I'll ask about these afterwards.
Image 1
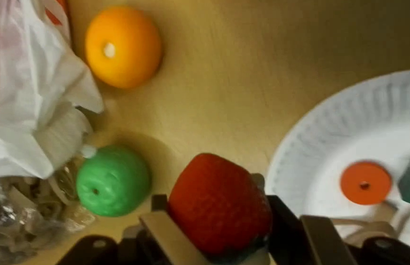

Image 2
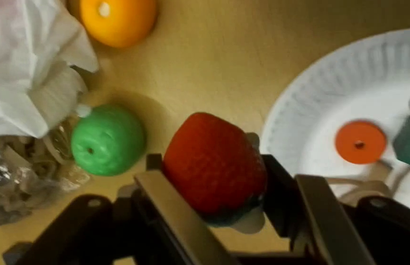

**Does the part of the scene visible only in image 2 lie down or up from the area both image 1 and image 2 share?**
down

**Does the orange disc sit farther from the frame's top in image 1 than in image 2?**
yes

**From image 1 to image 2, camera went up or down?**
down

